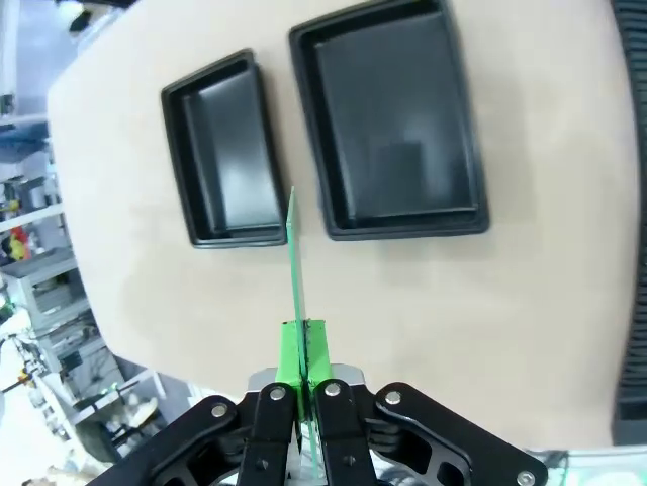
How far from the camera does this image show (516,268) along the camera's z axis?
0.274 metres

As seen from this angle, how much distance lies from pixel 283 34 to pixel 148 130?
0.235m

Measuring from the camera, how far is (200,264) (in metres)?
0.448

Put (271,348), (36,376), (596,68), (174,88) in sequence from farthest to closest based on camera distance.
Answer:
(36,376) > (271,348) > (174,88) > (596,68)

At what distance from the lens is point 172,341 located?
53.9 centimetres

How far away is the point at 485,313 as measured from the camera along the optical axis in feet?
0.973

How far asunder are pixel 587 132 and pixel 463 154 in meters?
0.104

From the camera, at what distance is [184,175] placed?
0.383 meters

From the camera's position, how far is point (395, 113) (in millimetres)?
284

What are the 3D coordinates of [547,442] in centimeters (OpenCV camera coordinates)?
(23.0, 19.9, 29.3)

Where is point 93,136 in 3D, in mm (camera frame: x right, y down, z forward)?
(-382, -188, 498)

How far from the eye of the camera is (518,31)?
0.218 m

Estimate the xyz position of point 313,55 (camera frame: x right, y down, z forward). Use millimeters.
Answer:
(-10, -171, 290)

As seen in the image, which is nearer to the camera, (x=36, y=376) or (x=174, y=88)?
(x=174, y=88)

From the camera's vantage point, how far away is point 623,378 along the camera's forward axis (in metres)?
0.230

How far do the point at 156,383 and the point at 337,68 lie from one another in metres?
2.618

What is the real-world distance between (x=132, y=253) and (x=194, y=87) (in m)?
0.295

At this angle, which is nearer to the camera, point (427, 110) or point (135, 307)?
point (427, 110)

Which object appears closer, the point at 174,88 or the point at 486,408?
the point at 486,408

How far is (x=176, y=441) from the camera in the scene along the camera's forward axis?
0.271 ft

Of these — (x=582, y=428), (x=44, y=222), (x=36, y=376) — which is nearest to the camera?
(x=582, y=428)

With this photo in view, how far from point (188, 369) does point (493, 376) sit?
0.450 m

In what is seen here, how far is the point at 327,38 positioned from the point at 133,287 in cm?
48.3
